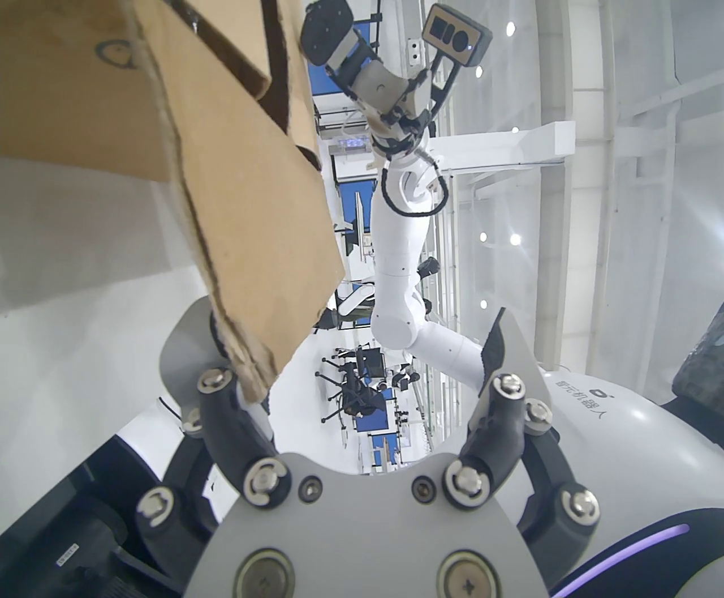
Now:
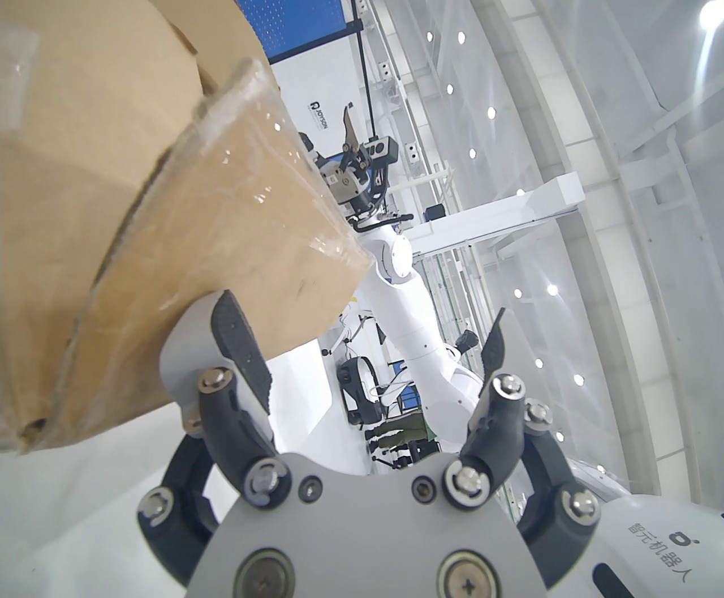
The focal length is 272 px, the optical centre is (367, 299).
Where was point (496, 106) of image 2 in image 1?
[518, 23]
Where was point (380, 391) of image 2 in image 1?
[339, 300]
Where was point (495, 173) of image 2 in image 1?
[497, 101]
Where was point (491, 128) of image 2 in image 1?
[505, 47]
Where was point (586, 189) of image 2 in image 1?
[578, 143]
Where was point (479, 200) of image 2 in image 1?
[473, 129]
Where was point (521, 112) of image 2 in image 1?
[541, 39]
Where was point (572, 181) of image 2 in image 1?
[568, 130]
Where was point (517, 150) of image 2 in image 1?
[525, 81]
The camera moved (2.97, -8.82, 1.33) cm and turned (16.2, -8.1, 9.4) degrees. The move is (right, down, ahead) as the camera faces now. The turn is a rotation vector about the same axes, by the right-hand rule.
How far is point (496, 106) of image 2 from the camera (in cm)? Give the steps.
Same point in image 1: (518, 23)
Lens distortion: too large to triangulate
Depth ≈ 492.5 cm
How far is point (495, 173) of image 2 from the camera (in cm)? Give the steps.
Same point in image 1: (497, 101)
Lens distortion: too large to triangulate
Depth ≈ 546.2 cm
